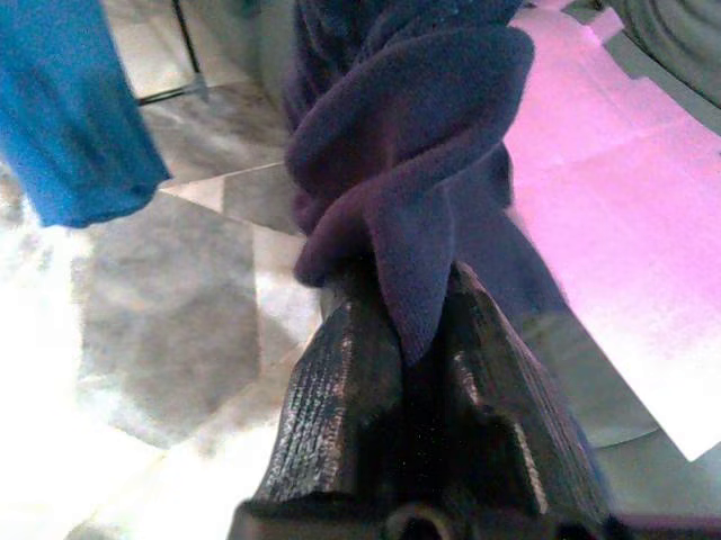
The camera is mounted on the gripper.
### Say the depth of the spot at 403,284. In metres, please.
0.067

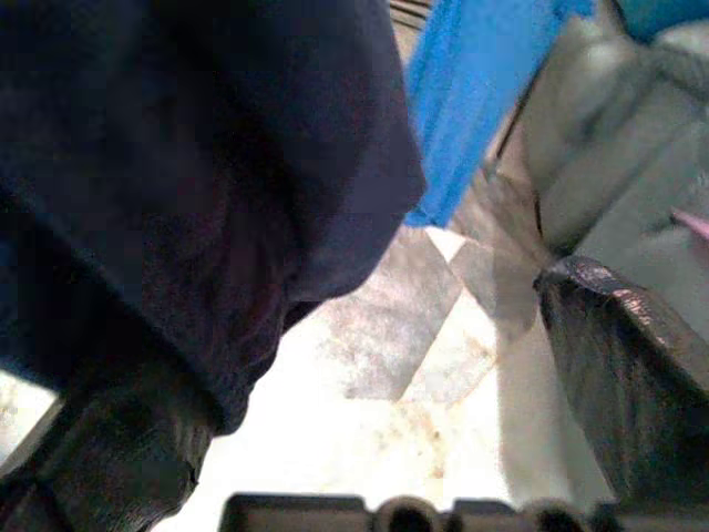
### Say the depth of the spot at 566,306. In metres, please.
0.085

